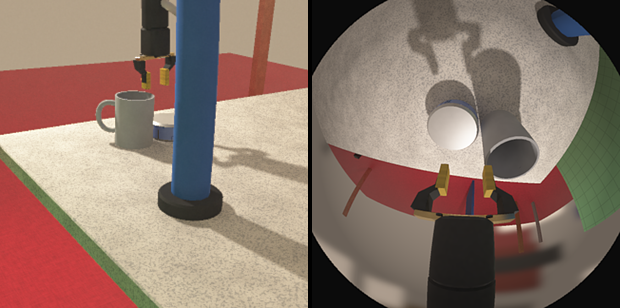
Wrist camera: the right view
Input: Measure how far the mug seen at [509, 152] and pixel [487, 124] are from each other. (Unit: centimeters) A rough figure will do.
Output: 7 cm
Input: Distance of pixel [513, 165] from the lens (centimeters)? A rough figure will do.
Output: 16 cm
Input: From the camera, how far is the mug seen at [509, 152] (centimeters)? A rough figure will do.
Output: 18 cm
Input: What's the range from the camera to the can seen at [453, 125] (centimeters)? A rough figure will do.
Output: 16 cm
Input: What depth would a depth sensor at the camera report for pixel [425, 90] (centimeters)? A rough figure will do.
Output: 15 cm
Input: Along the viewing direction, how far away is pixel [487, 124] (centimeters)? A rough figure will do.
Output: 15 cm
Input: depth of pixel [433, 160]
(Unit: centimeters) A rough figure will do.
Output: 26 cm
